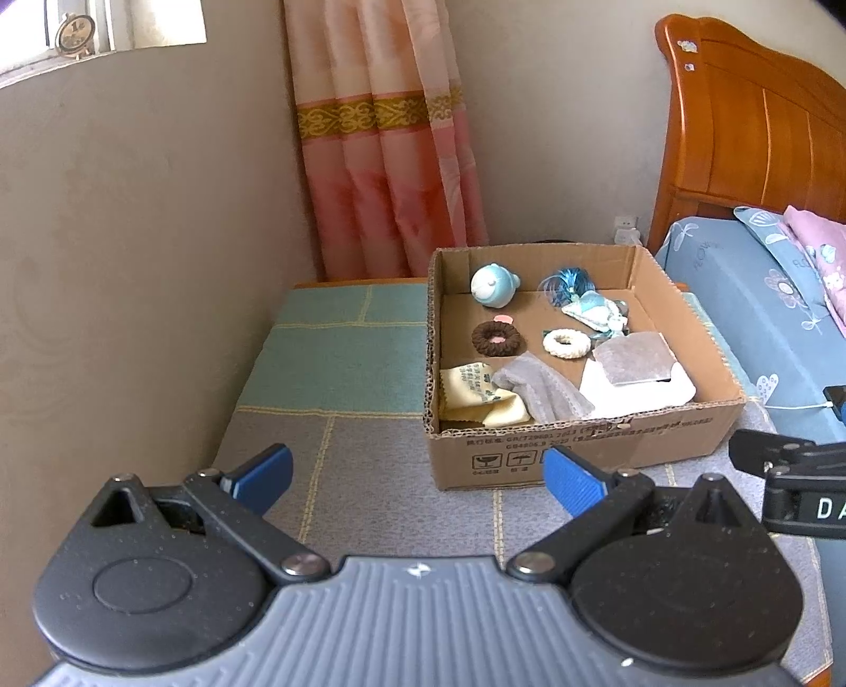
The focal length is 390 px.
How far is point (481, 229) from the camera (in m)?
0.909
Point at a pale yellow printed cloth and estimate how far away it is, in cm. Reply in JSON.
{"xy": [479, 393], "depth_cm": 30.5}
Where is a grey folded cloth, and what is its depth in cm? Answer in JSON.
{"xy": [539, 388], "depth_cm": 30.4}
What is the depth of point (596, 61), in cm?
77.3
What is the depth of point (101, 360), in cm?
21.3
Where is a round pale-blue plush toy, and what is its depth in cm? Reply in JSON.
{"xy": [493, 285], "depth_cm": 40.2}
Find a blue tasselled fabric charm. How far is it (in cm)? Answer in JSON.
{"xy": [590, 306], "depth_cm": 38.8}
